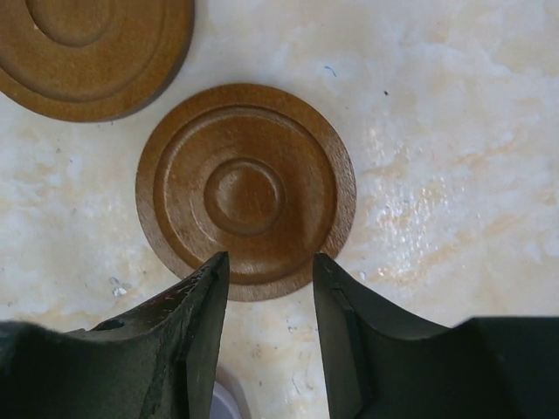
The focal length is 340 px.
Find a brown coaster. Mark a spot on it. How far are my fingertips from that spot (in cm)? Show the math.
Where the fingertips would meet: at (270, 258), depth ≈ 14.9 cm
Brown coaster: at (245, 172), depth ≈ 17.0 cm
Ahead = object depth − fingertip depth = 17.0 − 14.9 = 2.1 cm
Right of the fingertips ≈ -1.3 cm
Down from the fingertips ≈ -4.0 cm
Distance = √(ahead² + right² + down²) = √(2.1² + (-1.3)² + (-4.0)²) = 4.7 cm
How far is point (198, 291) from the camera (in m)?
0.098
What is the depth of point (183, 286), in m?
0.102
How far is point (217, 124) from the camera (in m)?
0.162
